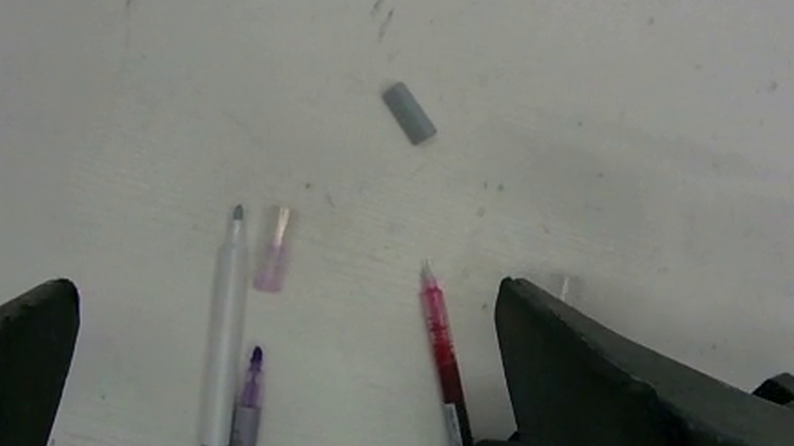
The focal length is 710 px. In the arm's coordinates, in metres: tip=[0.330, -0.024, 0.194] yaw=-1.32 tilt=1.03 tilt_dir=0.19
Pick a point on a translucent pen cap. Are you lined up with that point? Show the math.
Translucent pen cap: pixel (274, 264)
Where the gripper would land if lowered vertically: (272, 301)
Gap right in the image ≈ 0.000 m
Gap up in the image ≈ 0.016 m
Image right, in the arm's axes = (cos(yaw), sin(yaw)) = (cos(-1.32), sin(-1.32)) = (0.248, -0.969)
Image up, in the arm's axes = (-sin(yaw), cos(yaw)) = (0.969, 0.248)
Move = gap right · image right + gap up · image up = 0.000 · (0.248, -0.969) + 0.016 · (0.969, 0.248) = (0.016, 0.004) m
Goal = tip + move = (0.330, -0.024) + (0.016, 0.004) = (0.346, -0.020) m
Length of the move = √(0.016² + 0.004²) = 0.016 m
Lined up (within 0.02 m)? 0.016 < 0.02, so yes
